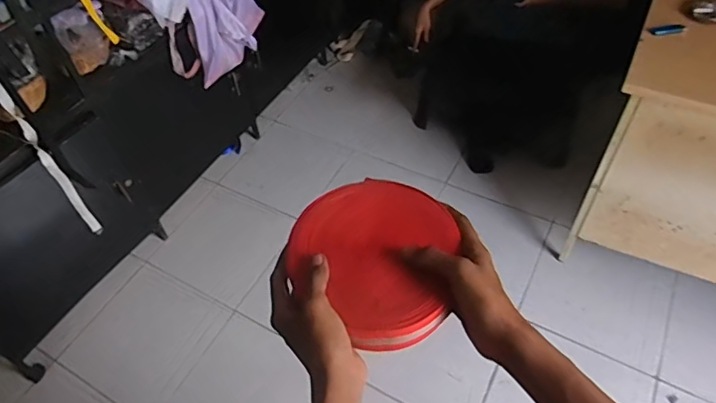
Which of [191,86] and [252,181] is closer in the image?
[191,86]

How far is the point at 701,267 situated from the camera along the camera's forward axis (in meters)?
1.461

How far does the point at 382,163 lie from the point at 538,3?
2.643ft

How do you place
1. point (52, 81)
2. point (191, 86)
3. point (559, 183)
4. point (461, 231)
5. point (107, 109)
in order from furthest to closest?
point (559, 183)
point (191, 86)
point (107, 109)
point (52, 81)
point (461, 231)

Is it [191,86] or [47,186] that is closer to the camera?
[47,186]

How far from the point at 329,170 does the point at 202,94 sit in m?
0.554

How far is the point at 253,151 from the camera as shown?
2.076 metres

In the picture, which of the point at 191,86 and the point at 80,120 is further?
the point at 191,86

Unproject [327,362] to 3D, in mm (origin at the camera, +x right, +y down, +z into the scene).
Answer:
(-26, 131, 435)

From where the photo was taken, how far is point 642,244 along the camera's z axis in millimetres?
1485

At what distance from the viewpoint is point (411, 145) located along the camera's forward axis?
2.069 metres

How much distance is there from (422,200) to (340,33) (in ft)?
6.584

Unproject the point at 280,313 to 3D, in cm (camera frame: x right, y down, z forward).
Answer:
(-7.2, 10.2, 48.1)

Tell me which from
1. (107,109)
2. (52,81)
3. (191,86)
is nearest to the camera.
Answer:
(52,81)

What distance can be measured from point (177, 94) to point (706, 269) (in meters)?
1.618

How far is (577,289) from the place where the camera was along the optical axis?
1.672 metres

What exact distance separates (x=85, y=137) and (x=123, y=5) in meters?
0.377

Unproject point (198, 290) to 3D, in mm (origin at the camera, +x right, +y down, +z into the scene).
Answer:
(-530, 290, 1719)

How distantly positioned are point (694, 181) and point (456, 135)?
91.5 cm

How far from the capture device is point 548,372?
42.1 centimetres

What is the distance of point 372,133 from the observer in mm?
2092

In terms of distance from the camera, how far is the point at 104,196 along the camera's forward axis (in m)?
1.477

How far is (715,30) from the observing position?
125.2 centimetres
